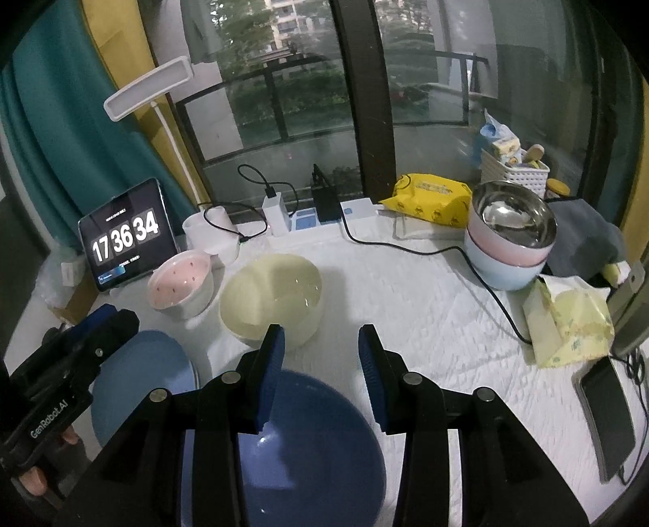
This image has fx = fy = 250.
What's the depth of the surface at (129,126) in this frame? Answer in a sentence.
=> The surface at (129,126) is at a depth of 0.283m.
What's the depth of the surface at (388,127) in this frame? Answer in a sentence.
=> The surface at (388,127) is at a depth of 0.433m.
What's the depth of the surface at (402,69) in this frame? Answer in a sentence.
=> The surface at (402,69) is at a depth of 0.367m.
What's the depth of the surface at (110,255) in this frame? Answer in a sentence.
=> The surface at (110,255) is at a depth of 0.397m.
